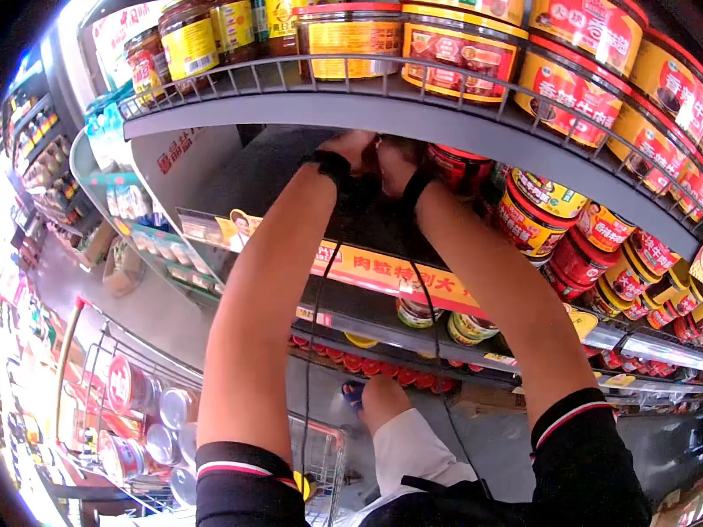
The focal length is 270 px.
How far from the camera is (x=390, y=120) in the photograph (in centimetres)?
18.9

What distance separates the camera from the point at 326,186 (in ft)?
0.981

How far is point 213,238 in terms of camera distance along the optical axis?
1.538 feet

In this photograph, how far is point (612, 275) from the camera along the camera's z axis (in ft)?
0.866

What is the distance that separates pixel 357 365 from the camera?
36.70 inches

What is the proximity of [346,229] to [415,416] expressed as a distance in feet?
1.812

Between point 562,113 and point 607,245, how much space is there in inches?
8.23

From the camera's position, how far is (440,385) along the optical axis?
2.721 feet

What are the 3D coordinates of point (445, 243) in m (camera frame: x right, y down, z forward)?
(0.112, -0.024, 0.311)

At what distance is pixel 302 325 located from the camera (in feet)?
2.918

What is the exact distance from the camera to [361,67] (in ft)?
0.606

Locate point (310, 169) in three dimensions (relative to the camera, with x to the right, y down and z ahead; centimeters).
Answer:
(-4.8, -10.7, 29.1)

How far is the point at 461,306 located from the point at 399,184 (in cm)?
19.1

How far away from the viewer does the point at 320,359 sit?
3.242ft

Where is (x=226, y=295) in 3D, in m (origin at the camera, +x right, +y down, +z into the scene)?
(-0.103, 0.025, 0.204)
